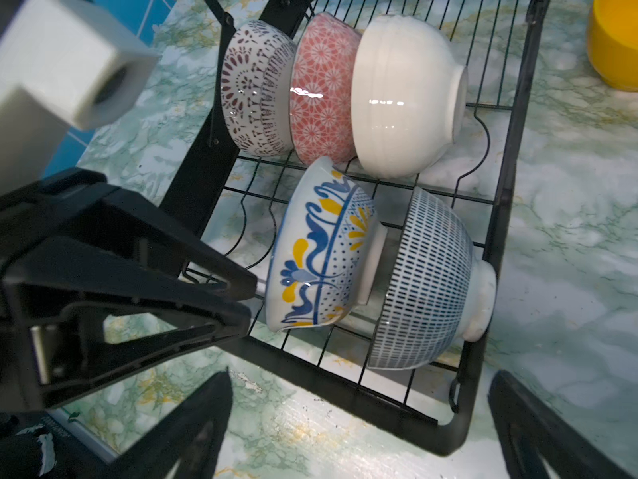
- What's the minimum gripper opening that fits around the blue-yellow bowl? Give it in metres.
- I'd estimate 0.052 m.
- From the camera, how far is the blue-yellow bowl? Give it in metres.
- The depth is 0.147 m.
